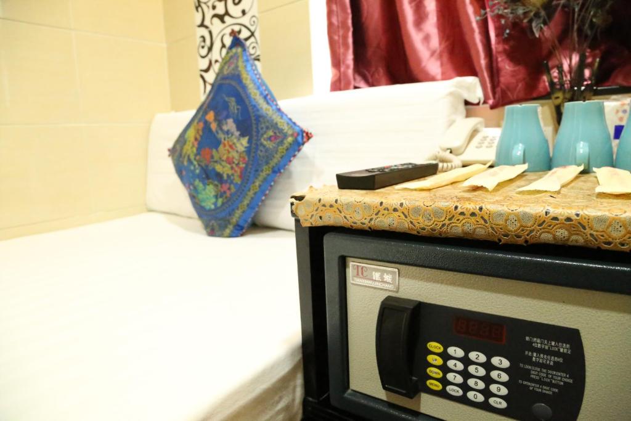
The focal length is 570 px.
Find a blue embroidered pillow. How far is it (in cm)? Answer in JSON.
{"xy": [235, 147], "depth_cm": 144.8}
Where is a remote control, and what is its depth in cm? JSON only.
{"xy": [385, 176], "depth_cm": 80.3}
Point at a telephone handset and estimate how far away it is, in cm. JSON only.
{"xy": [468, 143], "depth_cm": 111.7}
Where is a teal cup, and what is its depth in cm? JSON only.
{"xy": [583, 137], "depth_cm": 89.1}
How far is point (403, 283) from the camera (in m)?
0.731
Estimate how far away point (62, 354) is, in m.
0.846
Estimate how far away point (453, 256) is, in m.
0.684
